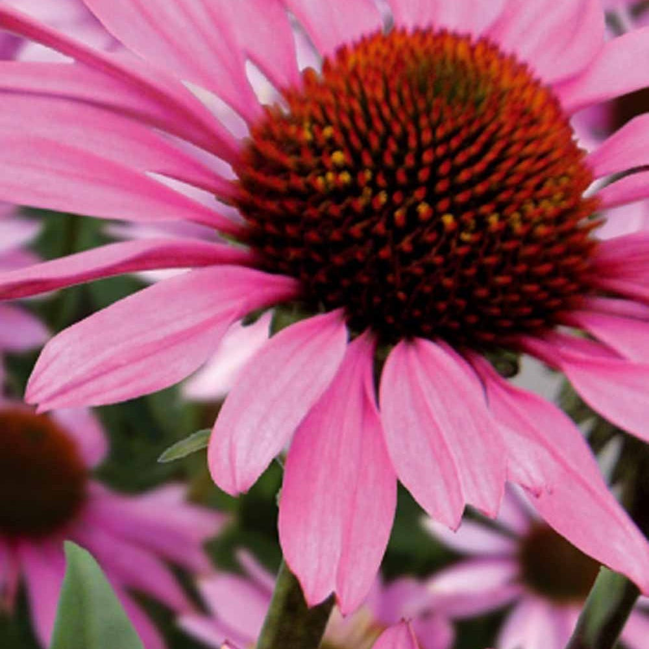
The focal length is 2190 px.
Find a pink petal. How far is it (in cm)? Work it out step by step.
Position in the image: (339, 488)
Endpoints: (341, 611), (357, 338)
Size in pixels = √((357 - 341)² + (611 - 338)²) = 273 px
Actual size ≈ 2.7 cm
Distance from the camera = focal length × actual size / size in pixels = 2190 × 2.7 / 273 = 21.7 cm
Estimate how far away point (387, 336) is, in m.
0.246
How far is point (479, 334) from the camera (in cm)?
24.8
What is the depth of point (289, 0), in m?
0.283
